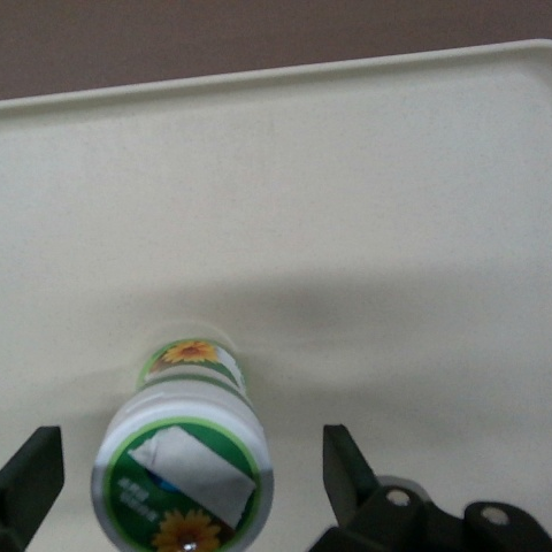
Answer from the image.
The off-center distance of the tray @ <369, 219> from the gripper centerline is 7.8 cm to the right.
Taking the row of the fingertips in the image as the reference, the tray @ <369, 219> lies above it.
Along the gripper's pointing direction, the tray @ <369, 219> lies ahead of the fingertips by 6.2 cm.
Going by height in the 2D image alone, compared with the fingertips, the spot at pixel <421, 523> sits lower.
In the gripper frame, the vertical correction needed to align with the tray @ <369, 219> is 7.3 cm up.
